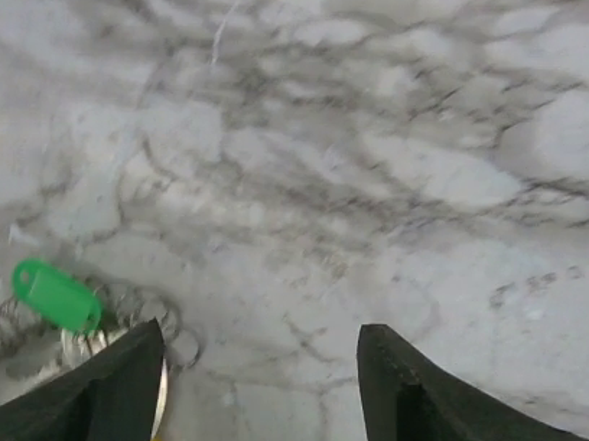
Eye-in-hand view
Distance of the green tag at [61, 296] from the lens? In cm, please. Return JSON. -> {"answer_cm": 24.7}
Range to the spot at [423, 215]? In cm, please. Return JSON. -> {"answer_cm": 26.4}
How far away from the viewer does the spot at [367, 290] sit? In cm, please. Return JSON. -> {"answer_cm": 26.0}
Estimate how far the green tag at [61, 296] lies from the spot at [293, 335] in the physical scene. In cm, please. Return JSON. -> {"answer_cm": 10.5}
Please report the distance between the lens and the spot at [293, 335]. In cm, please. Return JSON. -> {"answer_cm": 26.0}
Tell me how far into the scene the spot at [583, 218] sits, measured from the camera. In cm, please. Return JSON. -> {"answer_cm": 25.8}
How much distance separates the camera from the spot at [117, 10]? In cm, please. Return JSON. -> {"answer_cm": 29.1}
